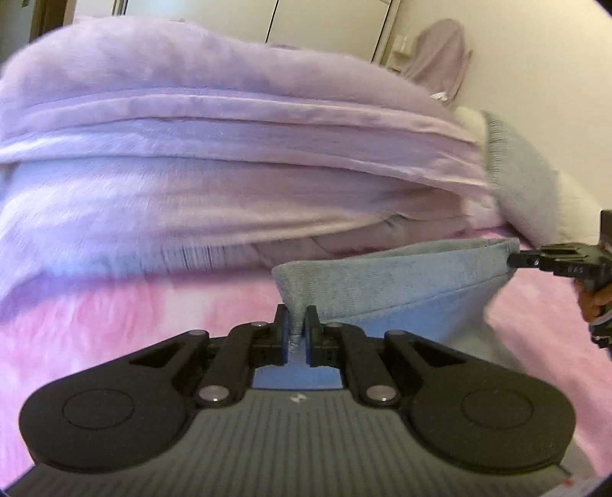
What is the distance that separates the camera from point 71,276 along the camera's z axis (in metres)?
0.228

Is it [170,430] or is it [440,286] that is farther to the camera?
[440,286]

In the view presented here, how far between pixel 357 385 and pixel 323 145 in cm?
25.8

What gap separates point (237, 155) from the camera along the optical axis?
0.829 ft

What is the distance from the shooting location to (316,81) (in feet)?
0.791

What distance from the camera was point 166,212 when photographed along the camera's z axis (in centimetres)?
24.1

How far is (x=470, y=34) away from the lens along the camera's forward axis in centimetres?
114.6

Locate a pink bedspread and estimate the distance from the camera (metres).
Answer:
[114,325], 0.213 metres

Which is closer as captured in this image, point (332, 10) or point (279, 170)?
point (279, 170)

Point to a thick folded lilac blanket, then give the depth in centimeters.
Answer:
(230, 161), 25.5 centimeters

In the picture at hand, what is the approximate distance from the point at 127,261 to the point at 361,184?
276 mm

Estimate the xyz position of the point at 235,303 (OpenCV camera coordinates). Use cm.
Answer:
(-6.3, 5.4, 27.5)

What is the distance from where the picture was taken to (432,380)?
0.062 m

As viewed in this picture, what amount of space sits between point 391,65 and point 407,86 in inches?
68.72

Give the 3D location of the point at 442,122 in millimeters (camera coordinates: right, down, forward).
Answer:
(193, -170, 328)

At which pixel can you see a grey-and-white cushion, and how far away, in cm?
(528, 183), 62.0 cm

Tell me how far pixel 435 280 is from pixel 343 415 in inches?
6.27

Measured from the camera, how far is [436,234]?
1.556 feet

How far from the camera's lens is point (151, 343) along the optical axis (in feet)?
0.701

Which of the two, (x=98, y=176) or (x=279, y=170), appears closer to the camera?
(x=98, y=176)
